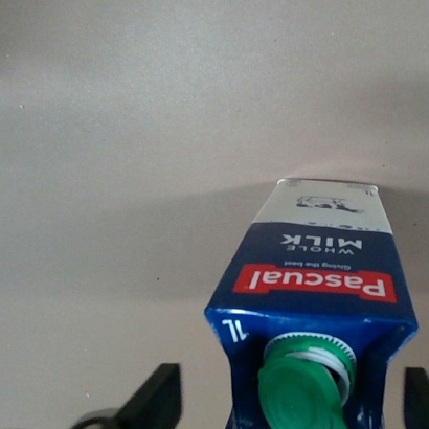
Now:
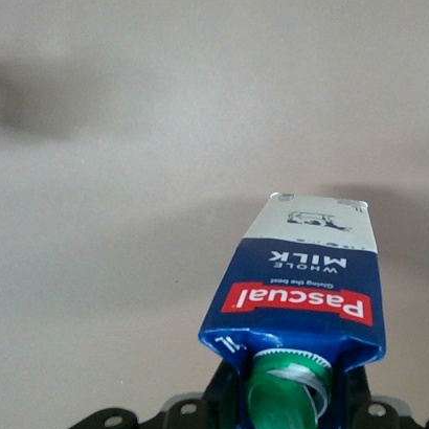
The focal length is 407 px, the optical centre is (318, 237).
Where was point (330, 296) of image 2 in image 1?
moved
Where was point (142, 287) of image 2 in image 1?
[111, 281]
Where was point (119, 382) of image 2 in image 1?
[83, 392]
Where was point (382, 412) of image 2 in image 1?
on the gripper
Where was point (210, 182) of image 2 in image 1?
[205, 147]
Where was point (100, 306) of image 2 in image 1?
[56, 301]
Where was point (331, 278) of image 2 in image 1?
moved
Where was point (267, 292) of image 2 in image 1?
moved
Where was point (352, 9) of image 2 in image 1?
out of view
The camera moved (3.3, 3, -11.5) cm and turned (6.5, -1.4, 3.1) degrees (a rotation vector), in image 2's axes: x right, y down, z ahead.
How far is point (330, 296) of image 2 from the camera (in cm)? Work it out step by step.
Same point in image 1: it moved, so can't triangulate
Depth by eye ≈ 15.7 cm
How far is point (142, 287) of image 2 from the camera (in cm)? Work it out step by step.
Same point in image 1: (111, 281)
Lens distortion: small
With the camera's turn undone = (111, 281) rotated by (-6.5, 1.4, -3.1) degrees = (123, 339)
Shift in y = 339 - 287 = 52 px
Pixels from centre = 339 - 237 = 102 px
Depth = (focal length · move down - pixels from centre · move ahead) / shift = (407 · 3 - 102 · (-11.5)) / 52 = (1221 - (-1173)) / 52 = 2394 / 52 = 46.0 cm
